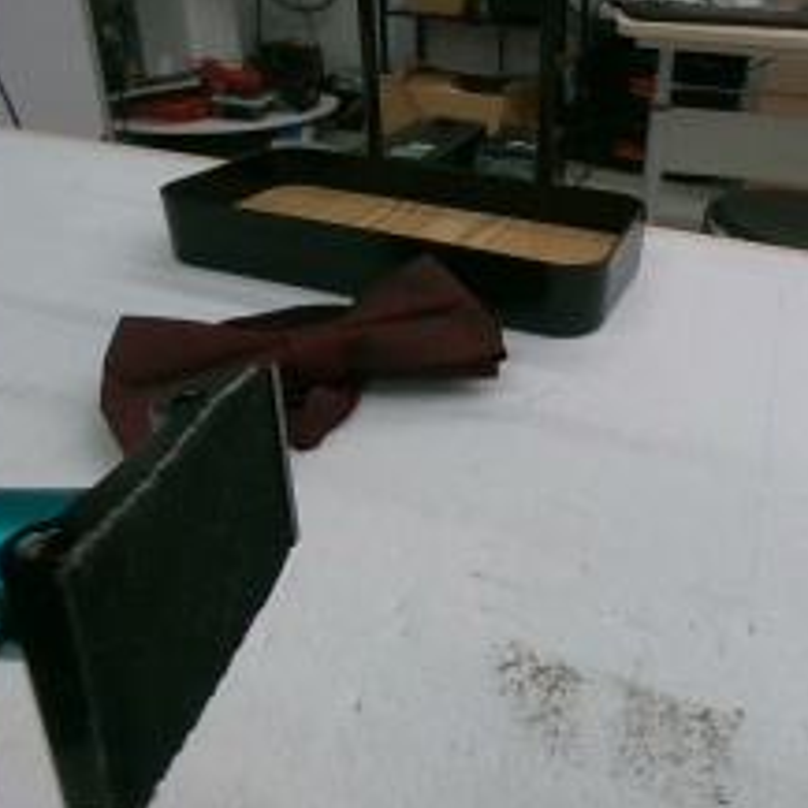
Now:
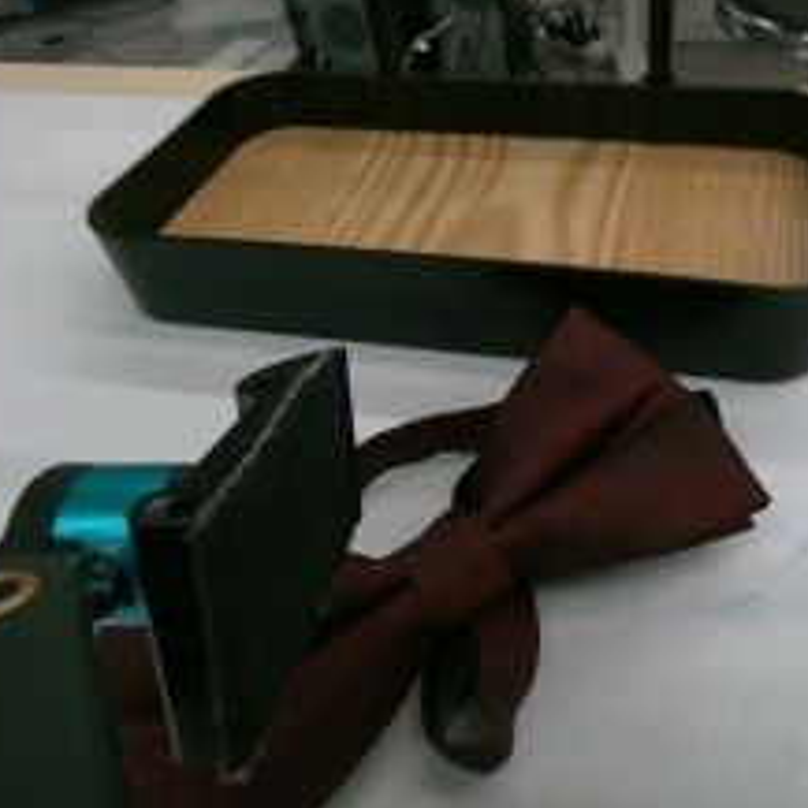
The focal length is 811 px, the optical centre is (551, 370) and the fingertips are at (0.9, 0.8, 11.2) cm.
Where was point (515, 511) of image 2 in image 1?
[356, 325]
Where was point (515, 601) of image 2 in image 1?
[346, 383]
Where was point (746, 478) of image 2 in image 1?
[495, 340]
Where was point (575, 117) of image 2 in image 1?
[487, 198]
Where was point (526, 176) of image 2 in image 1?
[446, 226]
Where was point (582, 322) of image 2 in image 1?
[430, 261]
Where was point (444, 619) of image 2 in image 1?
[300, 369]
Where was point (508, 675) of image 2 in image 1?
[327, 412]
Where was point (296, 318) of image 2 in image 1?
[269, 270]
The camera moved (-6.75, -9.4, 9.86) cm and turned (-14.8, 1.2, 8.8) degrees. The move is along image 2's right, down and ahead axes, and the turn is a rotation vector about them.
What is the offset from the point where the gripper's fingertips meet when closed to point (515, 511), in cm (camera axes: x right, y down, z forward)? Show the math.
Same point in image 1: (356, 325)
Lens distortion: small
With the camera's turn undone = (356, 325) rotated by (14.8, -1.2, -8.8) degrees = (307, 141)
Parallax in y = 141 − 511 = -370 px
Pixels from centre = 141 − 370 = -229 px
Depth = (focal length × move down − pixels from centre × move ahead) ÷ parallax = (811 × (-9.4) − (-229) × 9.86) ÷ (-370) = (-7623.4 − (-2257.94)) ÷ (-370) = -5365.46 ÷ (-370) = 14.5 cm
Right of the camera = (x − centre x) × depth ÷ focal length = (515 − 551) × 14.5 ÷ 811 = -0.6 cm
Down from the camera = (y − centre y) × depth ÷ focal length = (511 − 370) × 14.5 ÷ 811 = 2.5 cm
From the fingertips = (right, down, depth) − fingertips = (-0.6, 2.5, 14.5) − (0.9, 0.8, 11.2) = (-1.5, 1.7, 3.3) cm
Between the fingers? no
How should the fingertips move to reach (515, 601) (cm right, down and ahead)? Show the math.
Same point in image 1: (346, 383)
Lens distortion: small
With the camera's turn undone = (346, 383) rotated by (14.8, -1.2, -8.8) degrees = (311, 204)
Parallax in y = 204 − 601 = -397 px
Pixels from centre = 204 − 370 = -166 px
Depth = (focal length × move down − pixels from centre × move ahead) ÷ parallax = (811 × (-9.4) − (-166) × 9.86) ÷ (-397) = (-7623.4 − (-1636.76)) ÷ (-397) = -5986.64 ÷ (-397) = 15.1 cm
Right of the camera = (x − centre x) × depth ÷ focal length = (515 − 551) × 15.1 ÷ 811 = -0.7 cm
Down from the camera = (y − centre y) × depth ÷ focal length = (601 − 370) × 15.1 ÷ 811 = 4.3 cm
From the fingertips = (right, down, depth) − fingertips = (-0.7, 4.3, 15.1) − (0.9, 0.8, 11.2) = (-1.6, 3.5, 3.9) cm
Between the fingers? no
